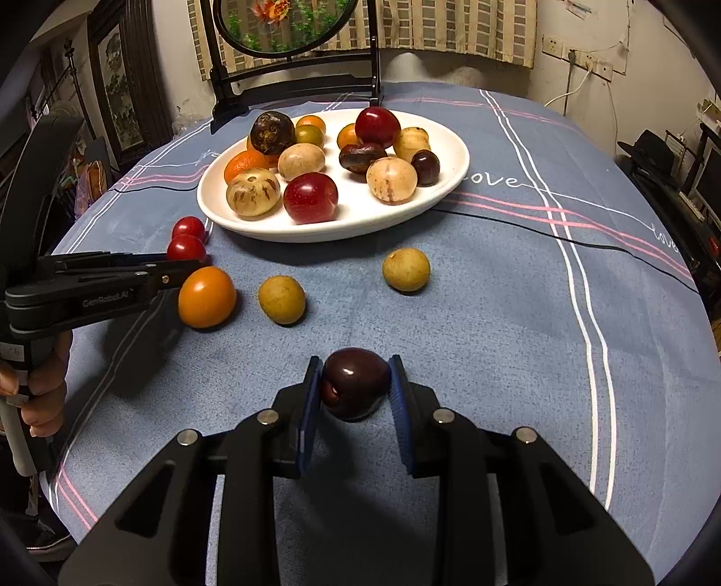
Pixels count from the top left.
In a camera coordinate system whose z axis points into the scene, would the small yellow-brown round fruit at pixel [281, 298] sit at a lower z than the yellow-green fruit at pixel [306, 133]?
yes
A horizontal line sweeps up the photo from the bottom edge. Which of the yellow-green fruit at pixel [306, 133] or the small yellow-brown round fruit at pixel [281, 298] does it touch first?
the small yellow-brown round fruit
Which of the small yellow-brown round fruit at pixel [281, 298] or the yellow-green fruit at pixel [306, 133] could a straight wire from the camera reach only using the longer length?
the yellow-green fruit
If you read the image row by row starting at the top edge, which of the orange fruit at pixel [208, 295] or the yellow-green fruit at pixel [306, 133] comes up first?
the yellow-green fruit
